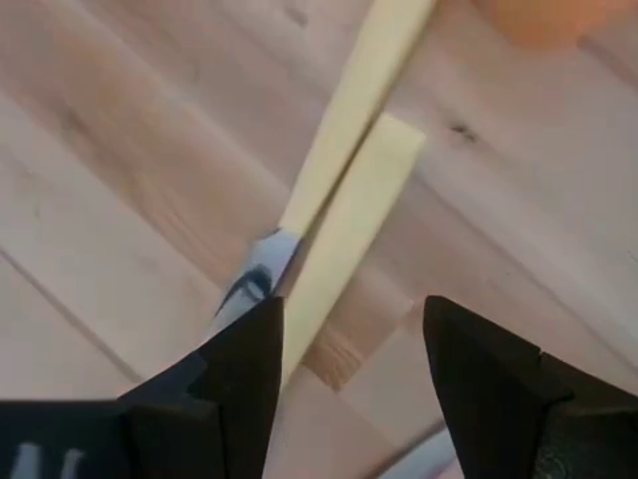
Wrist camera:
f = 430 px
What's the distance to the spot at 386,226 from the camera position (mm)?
153 millimetres
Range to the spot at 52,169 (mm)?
157 millimetres
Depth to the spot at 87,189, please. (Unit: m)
0.156 metres
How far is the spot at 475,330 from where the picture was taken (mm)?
84 millimetres
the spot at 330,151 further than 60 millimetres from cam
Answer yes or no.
yes
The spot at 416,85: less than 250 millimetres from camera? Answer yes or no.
yes
